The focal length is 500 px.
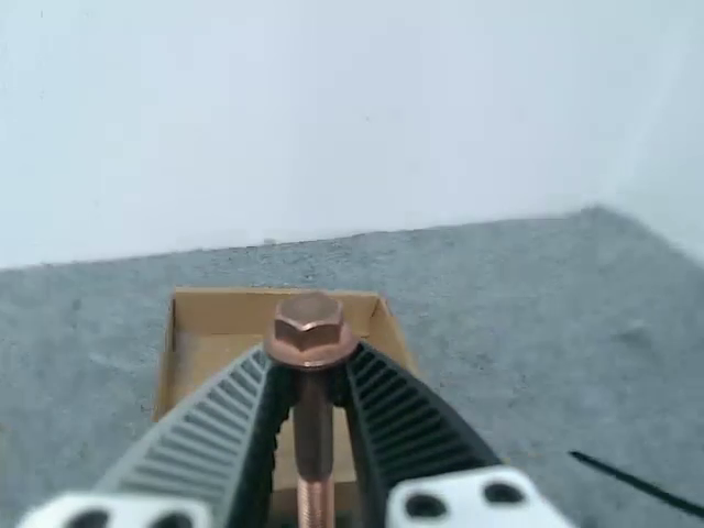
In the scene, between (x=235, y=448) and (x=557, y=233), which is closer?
(x=235, y=448)

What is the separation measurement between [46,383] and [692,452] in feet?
1.47

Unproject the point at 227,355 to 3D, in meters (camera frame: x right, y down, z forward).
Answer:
(-0.089, 0.063, 0.359)

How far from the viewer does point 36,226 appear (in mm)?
418

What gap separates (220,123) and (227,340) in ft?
0.62

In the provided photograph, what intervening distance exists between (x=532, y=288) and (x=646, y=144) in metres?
0.32

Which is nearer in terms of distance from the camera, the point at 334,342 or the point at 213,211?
the point at 334,342

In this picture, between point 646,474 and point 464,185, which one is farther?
point 464,185

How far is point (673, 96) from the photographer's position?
60.8 cm

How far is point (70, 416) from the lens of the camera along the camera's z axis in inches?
11.83

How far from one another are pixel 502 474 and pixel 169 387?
283 mm

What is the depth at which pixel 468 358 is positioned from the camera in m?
0.41

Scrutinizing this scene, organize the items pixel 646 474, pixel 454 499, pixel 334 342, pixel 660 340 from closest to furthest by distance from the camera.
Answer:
pixel 454 499
pixel 334 342
pixel 646 474
pixel 660 340

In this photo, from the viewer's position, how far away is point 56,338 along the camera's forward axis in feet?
1.15

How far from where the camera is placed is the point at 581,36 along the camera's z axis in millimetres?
520

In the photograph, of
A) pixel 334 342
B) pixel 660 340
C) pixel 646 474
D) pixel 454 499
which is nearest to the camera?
pixel 454 499

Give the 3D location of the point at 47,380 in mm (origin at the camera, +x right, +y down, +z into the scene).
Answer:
(-195, 72, 321)

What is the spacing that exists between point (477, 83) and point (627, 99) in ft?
0.75

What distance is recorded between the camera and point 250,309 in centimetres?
37.5

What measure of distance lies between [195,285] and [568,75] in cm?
44.8

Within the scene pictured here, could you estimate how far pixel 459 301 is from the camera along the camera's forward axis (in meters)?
0.46

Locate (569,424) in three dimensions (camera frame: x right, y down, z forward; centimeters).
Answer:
(16.0, 11.3, 36.5)

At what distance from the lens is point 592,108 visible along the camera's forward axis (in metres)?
0.59
